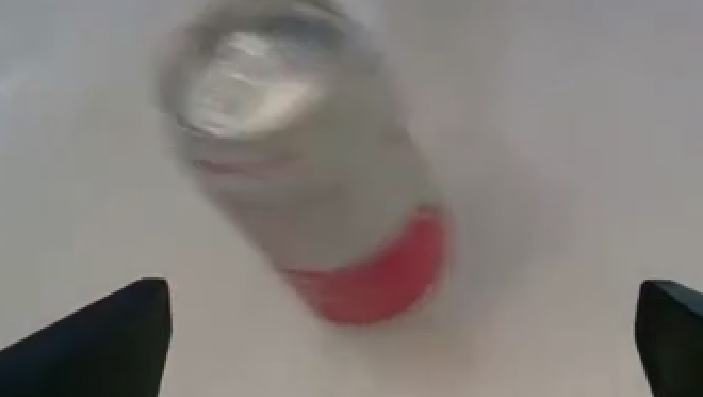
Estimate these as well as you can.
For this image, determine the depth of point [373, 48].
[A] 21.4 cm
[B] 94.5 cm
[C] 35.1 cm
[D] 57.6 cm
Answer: [C]
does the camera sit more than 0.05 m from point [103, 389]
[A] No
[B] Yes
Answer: [B]
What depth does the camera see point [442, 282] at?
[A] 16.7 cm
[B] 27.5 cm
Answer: [B]
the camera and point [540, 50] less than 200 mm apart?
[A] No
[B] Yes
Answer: [A]
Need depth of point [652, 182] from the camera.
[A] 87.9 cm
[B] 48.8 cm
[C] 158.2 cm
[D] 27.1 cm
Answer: [D]
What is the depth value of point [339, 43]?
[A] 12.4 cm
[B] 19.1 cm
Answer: [B]
